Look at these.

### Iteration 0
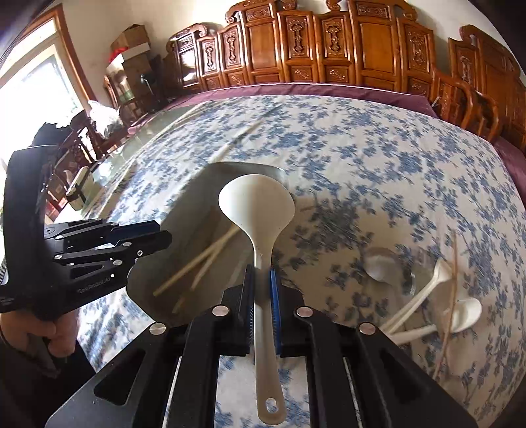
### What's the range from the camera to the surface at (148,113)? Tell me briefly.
Depth: 51.8 inches.

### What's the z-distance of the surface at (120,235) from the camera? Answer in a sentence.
It's about 6.3 inches away.

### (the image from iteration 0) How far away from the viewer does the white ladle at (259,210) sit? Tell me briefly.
Roughly 5.7 inches from the viewpoint.


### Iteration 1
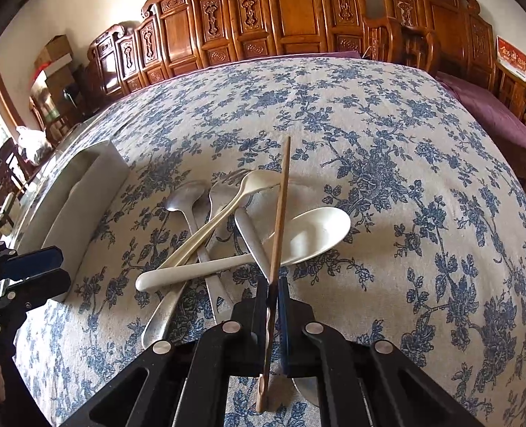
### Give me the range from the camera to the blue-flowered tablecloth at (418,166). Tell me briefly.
6.9 inches or so.

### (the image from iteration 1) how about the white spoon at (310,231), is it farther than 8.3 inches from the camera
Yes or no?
no

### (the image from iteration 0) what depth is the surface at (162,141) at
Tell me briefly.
Close to 21.0 inches.

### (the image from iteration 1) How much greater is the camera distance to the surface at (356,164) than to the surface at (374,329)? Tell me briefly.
Roughly 3.3 inches.

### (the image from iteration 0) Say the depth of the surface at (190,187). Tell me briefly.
9.8 inches from the camera.

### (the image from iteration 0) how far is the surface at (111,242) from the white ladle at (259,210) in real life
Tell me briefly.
Estimated: 5.8 inches.

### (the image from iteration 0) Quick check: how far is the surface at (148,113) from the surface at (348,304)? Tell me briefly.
About 71.6 inches apart.

